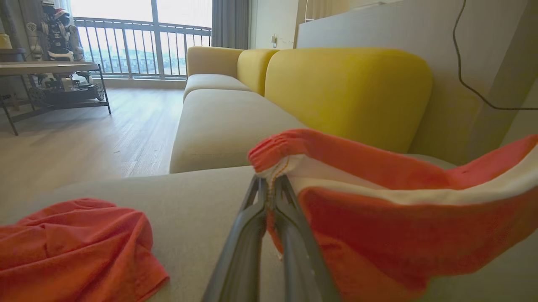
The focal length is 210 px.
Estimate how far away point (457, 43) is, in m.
0.649
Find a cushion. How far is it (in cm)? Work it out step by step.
Location: (230, 118)
Edge pixels: (177, 132), (296, 119)
Size in the image = √((296 − 177)² + (132 − 119)²) = 120 px
Physical size ≈ 51.9 cm
Depth = focal length × physical size ÷ size in the image = 210 × 51.9 ÷ 120 = 90.8 cm
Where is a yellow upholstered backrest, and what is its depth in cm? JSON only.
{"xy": [354, 91], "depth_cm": 72.3}
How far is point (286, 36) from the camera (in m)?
1.951
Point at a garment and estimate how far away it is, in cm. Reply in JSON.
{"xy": [77, 257], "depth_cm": 18.8}
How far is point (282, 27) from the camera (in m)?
2.051
